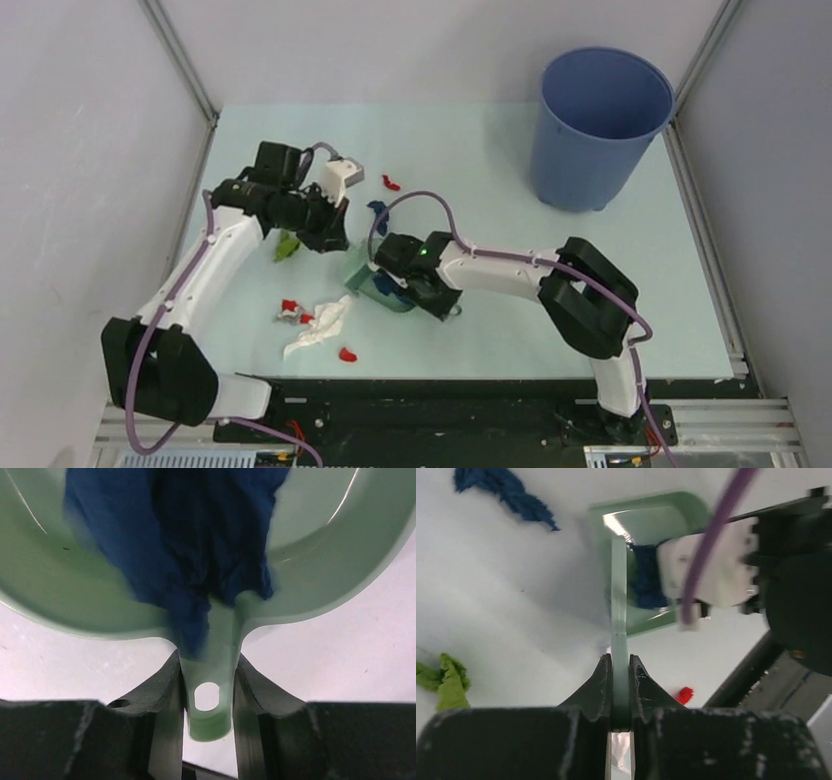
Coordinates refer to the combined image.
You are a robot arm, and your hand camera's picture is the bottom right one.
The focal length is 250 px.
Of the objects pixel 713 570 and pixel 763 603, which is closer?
pixel 763 603

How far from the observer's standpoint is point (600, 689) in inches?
3.59

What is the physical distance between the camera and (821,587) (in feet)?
0.33

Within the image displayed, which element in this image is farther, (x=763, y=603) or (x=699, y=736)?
(x=763, y=603)

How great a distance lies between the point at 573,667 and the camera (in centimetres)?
30.5

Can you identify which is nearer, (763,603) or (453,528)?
(763,603)

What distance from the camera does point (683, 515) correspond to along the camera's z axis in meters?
0.29

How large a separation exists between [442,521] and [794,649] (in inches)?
12.48

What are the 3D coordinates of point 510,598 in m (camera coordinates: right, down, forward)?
(-0.127, -0.030, 0.277)

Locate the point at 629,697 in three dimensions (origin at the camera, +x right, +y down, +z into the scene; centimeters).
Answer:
(0.1, 2.4, 8.6)

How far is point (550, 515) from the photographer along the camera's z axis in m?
0.26

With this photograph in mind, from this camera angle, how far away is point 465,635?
274 millimetres

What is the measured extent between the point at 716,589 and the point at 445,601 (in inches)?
10.52

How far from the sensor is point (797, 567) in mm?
107

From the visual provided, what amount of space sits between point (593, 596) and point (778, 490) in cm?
27.0

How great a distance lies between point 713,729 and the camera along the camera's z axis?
0.03m

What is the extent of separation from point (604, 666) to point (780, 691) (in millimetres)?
355
